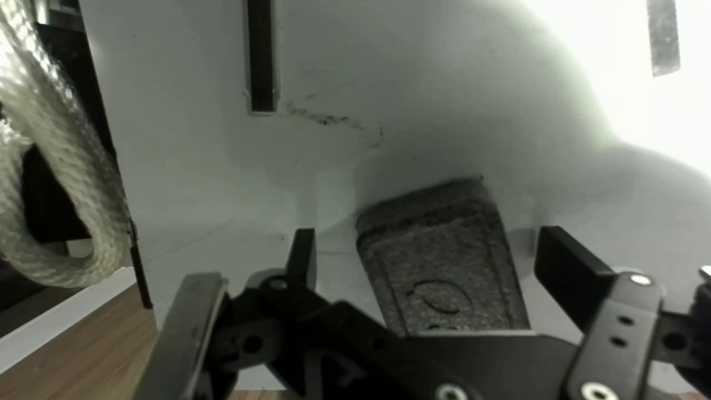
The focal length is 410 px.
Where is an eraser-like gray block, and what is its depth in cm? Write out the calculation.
Location: (444, 273)
Edges: (371, 285), (510, 249)
Size in pixels = sqrt((510 - 371)**2 + (285 - 249)**2) = 144 px
Physical size ~ 5.1 cm
Depth = focal length * physical size / size in pixels = 410 * 5.1 / 144 = 14.5 cm
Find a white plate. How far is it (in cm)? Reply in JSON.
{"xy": [183, 178], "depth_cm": 17.7}
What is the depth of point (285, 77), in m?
0.160
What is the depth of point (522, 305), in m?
0.149
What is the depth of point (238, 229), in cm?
17.9
